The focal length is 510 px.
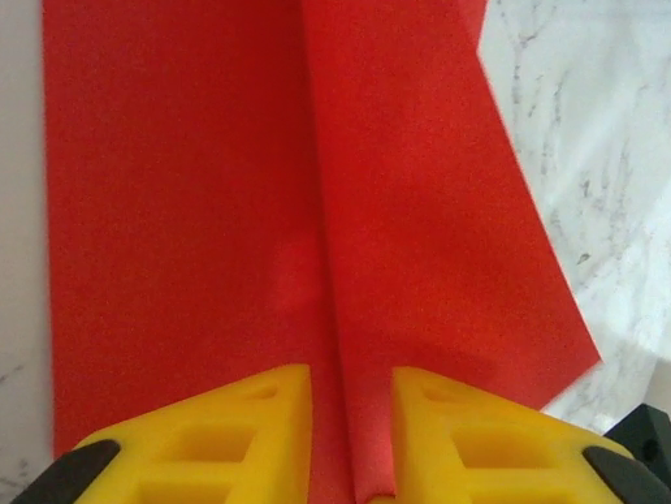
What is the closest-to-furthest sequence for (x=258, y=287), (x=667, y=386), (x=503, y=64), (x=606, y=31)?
(x=258, y=287), (x=503, y=64), (x=606, y=31), (x=667, y=386)

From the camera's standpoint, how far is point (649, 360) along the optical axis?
20.75 inches

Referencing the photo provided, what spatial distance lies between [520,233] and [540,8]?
9.6 centimetres

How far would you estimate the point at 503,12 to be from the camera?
0.134 m

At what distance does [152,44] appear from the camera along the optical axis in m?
0.069

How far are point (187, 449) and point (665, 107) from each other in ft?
1.064

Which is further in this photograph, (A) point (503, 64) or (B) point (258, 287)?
(A) point (503, 64)

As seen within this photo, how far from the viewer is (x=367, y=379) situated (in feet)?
0.365

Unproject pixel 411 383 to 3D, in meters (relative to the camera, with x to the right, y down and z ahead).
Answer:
(0.012, 0.021, 0.081)

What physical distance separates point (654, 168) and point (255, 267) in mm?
309

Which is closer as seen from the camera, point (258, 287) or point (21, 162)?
point (21, 162)

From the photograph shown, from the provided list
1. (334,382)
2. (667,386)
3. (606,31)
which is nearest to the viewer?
(334,382)

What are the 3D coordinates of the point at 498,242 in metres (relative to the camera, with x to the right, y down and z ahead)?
(0.029, -0.002, 0.090)

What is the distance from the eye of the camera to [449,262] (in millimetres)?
93

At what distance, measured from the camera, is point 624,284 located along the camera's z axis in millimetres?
337

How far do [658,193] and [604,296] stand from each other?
3.71 inches

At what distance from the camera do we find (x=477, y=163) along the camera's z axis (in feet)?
0.297

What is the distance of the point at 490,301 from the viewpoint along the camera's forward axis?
0.093 m

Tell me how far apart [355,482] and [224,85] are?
107 millimetres

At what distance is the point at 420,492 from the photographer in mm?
61

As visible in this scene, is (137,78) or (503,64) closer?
(137,78)

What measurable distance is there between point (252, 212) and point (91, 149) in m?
0.028

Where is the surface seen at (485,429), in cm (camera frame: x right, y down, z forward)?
(2.0, 2.4, 6.9)
